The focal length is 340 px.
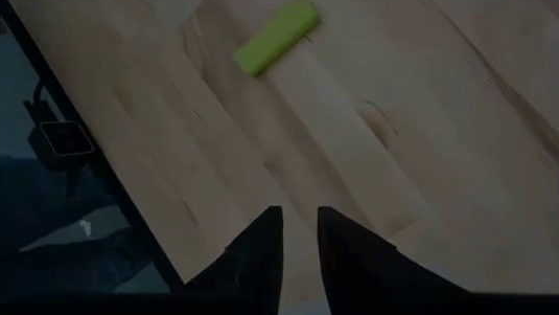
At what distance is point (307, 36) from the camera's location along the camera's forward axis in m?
0.28

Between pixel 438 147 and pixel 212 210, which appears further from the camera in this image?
pixel 212 210

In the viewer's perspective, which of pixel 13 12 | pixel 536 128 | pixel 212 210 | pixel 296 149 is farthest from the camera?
pixel 13 12

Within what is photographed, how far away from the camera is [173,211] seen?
34.5cm

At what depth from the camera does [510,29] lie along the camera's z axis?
0.24 meters

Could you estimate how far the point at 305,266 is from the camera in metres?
0.30

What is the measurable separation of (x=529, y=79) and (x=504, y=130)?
0.123ft

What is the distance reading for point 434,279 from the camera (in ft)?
0.20

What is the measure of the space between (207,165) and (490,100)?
0.24m

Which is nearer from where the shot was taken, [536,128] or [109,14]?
[536,128]

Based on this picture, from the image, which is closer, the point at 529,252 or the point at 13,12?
the point at 529,252

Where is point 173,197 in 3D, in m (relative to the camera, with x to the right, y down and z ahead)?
(-0.108, 0.041, 0.344)

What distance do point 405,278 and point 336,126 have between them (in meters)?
0.23

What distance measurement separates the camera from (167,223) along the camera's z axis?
0.35m

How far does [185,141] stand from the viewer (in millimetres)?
334

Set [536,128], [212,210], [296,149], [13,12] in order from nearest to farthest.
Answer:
[536,128], [296,149], [212,210], [13,12]

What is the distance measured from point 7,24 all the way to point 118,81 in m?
0.19

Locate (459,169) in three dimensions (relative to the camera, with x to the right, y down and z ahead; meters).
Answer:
(0.133, 0.009, 0.255)

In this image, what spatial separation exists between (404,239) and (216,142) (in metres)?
0.18

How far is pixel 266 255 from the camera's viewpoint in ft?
0.23

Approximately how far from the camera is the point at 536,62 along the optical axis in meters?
0.23

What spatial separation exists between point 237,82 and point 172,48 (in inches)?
3.13

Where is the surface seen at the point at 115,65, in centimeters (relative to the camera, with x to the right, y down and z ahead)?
(-17.6, -9.8, 35.6)
